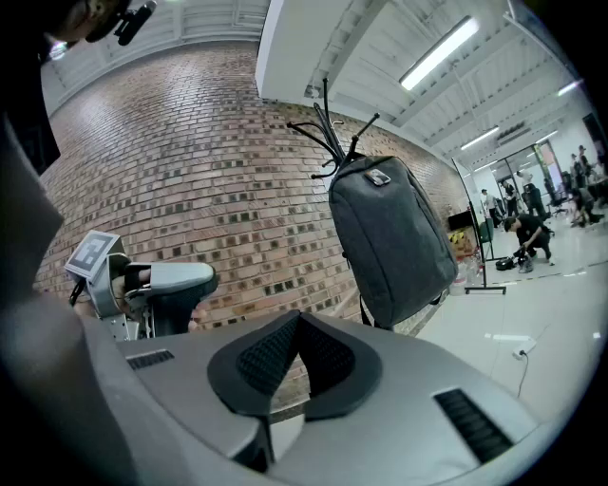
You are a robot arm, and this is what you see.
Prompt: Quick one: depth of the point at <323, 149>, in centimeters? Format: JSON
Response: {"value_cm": 108.3}

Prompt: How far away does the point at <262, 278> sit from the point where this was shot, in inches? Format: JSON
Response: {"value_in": 29.4}

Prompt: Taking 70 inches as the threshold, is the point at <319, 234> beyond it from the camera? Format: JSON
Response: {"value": false}

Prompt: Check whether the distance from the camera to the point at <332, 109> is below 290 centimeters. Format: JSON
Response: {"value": true}

